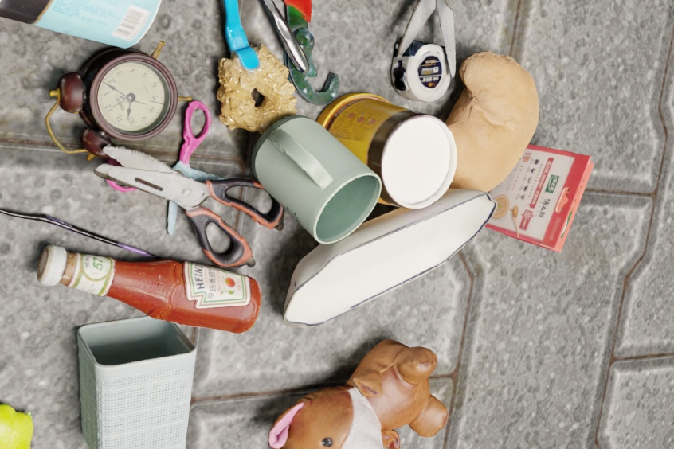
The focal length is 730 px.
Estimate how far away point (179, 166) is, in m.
0.680
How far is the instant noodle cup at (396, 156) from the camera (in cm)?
74.6
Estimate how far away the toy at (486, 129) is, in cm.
83.0
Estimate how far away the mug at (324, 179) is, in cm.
67.6
